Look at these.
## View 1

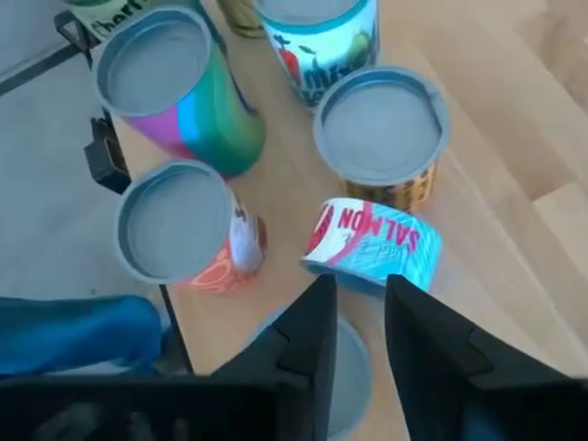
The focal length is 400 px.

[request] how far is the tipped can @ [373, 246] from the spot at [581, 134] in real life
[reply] 31 centimeters
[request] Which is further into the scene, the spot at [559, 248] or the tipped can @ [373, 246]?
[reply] the spot at [559, 248]
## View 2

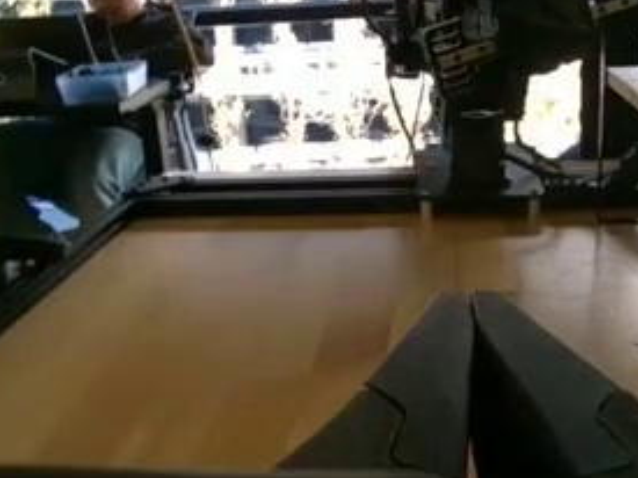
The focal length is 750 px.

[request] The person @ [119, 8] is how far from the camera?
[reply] 255 centimeters
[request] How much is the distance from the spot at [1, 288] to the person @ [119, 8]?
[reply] 211 centimeters
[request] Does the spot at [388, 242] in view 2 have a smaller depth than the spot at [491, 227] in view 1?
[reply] nope
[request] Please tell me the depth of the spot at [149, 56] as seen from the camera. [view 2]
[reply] 241 centimeters
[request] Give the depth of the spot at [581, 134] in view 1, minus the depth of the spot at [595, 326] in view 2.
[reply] -16 centimeters
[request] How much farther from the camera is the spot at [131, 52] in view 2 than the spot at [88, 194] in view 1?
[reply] 104 centimeters
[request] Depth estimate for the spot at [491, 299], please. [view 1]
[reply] 21 centimeters
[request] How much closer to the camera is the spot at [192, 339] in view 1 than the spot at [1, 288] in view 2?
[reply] 40 centimeters
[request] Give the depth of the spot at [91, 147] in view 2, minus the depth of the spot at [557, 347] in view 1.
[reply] 220 centimeters
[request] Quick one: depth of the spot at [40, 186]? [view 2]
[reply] 265 centimeters
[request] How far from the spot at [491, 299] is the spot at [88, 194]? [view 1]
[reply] 144 centimeters
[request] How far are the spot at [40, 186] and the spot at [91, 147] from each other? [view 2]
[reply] 37 centimeters
